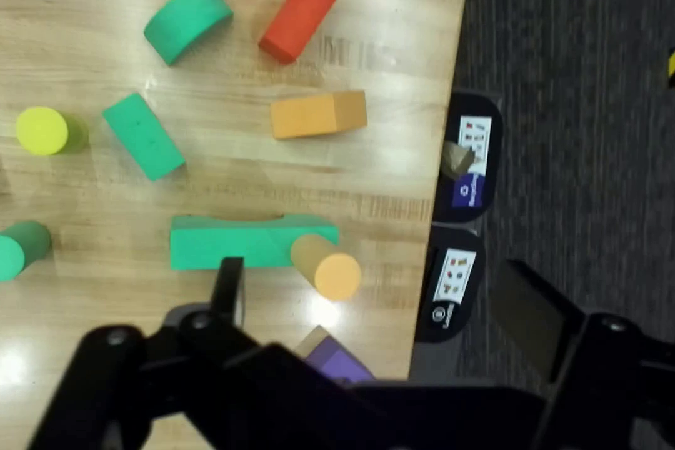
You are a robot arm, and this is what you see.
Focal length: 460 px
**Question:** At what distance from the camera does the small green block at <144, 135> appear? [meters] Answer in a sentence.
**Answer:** From the viewpoint of this photo, the small green block at <144, 135> is 0.409 m away.

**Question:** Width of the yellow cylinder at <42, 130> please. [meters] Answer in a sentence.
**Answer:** A gripper closing on the yellow cylinder at <42, 130> needs an opening of about 0.035 m.

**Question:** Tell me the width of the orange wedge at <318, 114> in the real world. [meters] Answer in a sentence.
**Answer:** The real width of the orange wedge at <318, 114> is roughly 0.038 m.

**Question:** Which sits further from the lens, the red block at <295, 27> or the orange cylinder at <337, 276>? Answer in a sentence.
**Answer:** Depth comparison of the orange cylinder at <337, 276> and the red block at <295, 27>: the farther is the red block.

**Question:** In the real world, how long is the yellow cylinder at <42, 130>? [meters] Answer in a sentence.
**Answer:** In real life, the yellow cylinder at <42, 130> is about 0.062 m long.

